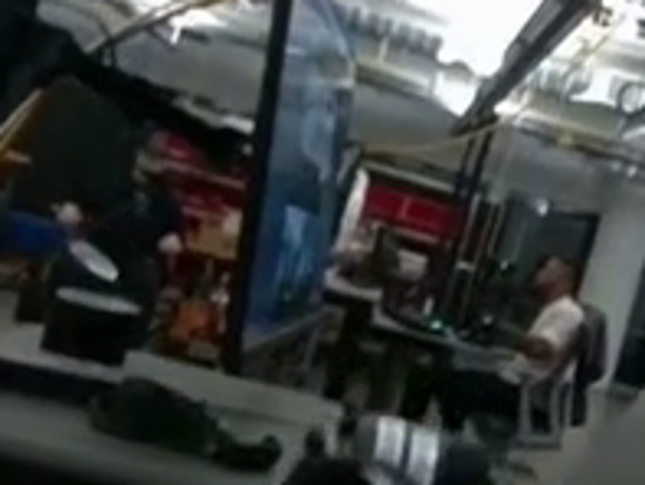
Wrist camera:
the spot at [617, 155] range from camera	198.9 in.
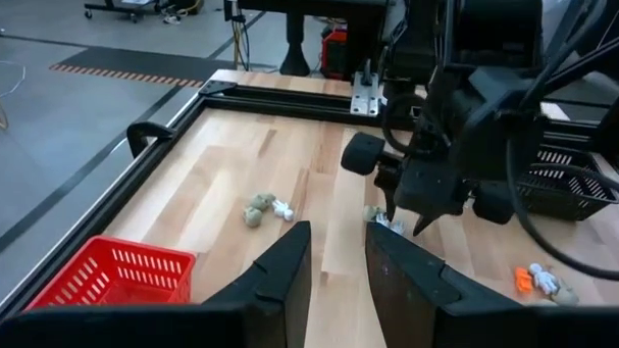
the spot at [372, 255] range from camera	3.8 in.
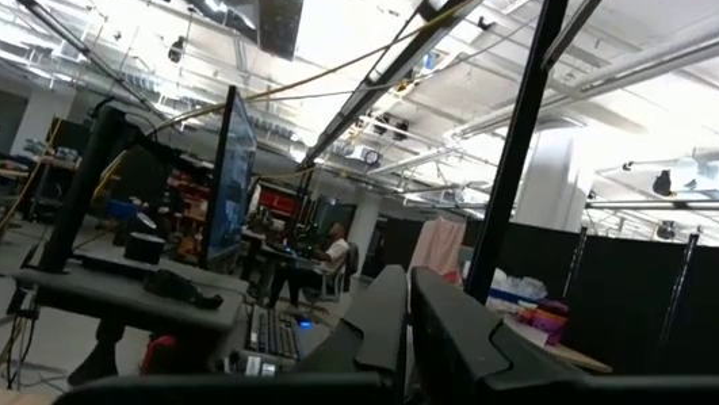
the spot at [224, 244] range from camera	48.2 in.
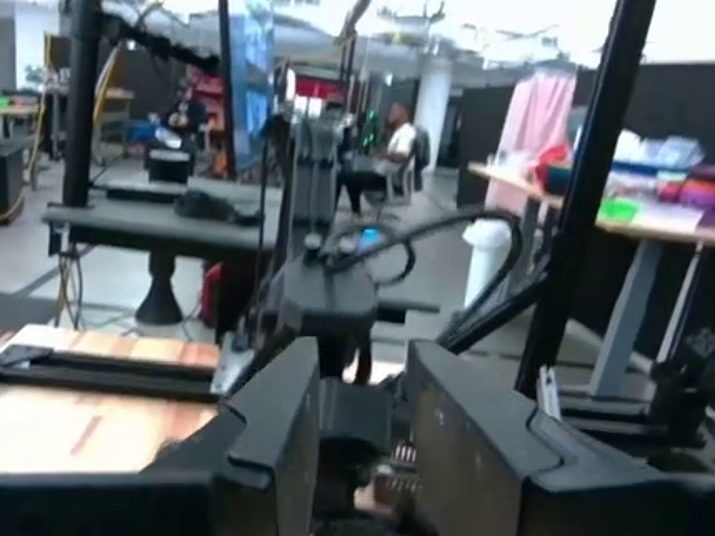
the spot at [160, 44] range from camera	44.2 in.
